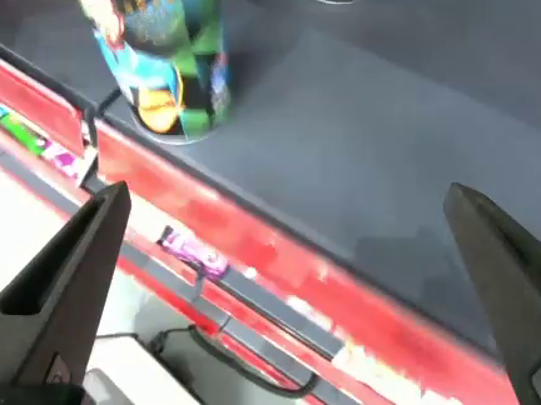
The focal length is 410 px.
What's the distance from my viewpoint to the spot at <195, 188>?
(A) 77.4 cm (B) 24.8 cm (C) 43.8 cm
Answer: (B)
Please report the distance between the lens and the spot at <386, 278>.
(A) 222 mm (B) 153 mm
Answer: (A)
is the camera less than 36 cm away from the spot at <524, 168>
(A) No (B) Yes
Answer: (B)
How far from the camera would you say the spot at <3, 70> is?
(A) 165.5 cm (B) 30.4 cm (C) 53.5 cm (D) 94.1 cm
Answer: (B)
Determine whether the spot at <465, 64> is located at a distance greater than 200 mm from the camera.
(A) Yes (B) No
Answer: (A)
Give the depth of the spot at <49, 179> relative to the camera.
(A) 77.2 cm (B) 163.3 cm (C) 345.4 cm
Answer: (A)
